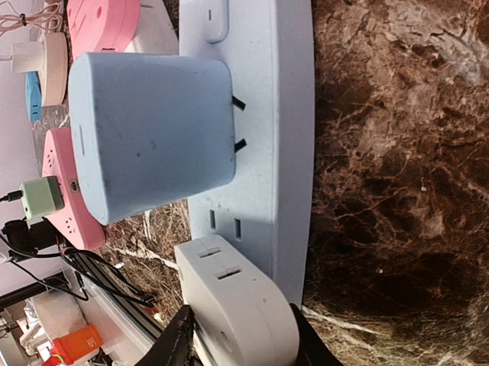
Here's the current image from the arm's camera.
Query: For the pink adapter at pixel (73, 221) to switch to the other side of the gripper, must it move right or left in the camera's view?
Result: right
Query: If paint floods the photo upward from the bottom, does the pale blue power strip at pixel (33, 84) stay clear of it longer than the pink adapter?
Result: yes
